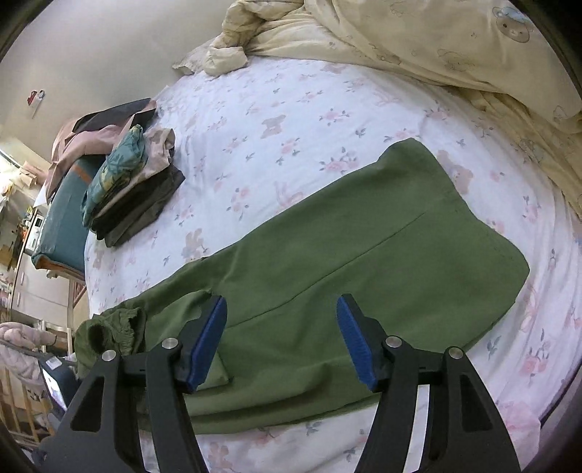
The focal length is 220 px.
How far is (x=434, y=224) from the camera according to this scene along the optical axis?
0.193m

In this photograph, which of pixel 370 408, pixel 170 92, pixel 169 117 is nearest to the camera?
pixel 370 408

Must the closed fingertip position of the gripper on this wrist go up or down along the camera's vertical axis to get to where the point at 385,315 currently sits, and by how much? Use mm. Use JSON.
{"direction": "down", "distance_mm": 35}

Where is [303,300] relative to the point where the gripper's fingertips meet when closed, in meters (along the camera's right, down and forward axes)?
(0.022, 0.028, 0.108)

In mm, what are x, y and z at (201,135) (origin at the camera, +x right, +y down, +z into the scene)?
(-199, -259, 479)

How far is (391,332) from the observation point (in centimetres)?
18.3

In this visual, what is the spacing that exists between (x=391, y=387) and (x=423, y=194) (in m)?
0.220

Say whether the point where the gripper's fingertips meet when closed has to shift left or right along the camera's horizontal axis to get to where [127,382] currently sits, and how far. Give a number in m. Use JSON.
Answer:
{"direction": "left", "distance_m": 0.059}

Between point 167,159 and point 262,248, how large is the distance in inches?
12.97

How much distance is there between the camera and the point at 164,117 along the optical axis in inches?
29.02

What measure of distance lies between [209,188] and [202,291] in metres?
0.201

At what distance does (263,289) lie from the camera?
26.0 cm

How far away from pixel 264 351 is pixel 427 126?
1.237 ft

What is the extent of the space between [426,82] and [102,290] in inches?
34.59

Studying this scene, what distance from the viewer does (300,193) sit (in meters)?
0.294

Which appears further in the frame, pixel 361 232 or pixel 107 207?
pixel 107 207

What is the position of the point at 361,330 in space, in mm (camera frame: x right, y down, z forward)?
(32, 36, 81)

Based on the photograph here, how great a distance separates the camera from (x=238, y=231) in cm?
32.1

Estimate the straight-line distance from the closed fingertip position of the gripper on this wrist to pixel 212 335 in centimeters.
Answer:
5.2

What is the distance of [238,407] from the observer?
195mm

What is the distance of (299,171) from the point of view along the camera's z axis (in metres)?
0.310

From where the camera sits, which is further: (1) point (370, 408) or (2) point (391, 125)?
(2) point (391, 125)

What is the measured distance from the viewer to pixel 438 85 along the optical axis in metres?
0.256

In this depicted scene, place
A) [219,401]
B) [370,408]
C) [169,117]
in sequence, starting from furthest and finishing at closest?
[169,117] > [219,401] > [370,408]

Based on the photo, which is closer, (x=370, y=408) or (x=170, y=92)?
(x=370, y=408)

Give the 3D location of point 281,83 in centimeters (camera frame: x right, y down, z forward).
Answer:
(-0.2, -37.7, 44.1)

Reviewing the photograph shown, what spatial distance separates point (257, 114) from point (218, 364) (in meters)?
0.461
